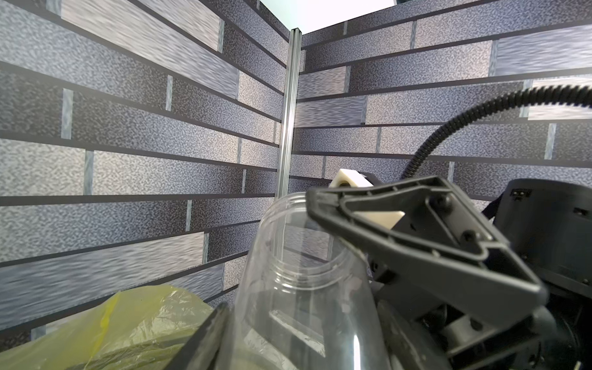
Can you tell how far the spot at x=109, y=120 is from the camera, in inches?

15.4

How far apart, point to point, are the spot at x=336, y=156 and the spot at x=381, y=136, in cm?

14.5

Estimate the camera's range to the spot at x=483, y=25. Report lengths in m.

0.504

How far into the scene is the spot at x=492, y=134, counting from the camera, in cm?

49.6

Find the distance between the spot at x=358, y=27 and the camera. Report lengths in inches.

26.3

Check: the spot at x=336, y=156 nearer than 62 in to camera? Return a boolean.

True

